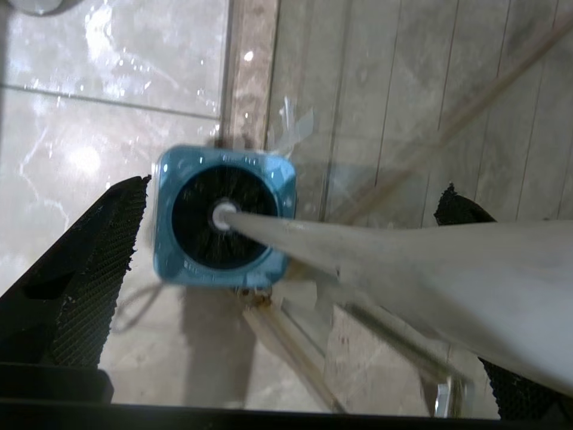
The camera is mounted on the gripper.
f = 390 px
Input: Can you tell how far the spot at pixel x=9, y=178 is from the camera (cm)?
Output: 36.9 cm
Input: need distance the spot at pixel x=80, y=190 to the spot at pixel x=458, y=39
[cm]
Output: 49.0 cm
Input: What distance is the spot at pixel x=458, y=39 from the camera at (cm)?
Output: 50.3 cm
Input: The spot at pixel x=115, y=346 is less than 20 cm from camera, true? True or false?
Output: False
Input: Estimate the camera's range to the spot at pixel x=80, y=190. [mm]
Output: 394 mm
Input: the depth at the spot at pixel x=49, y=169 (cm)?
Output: 38.2 cm
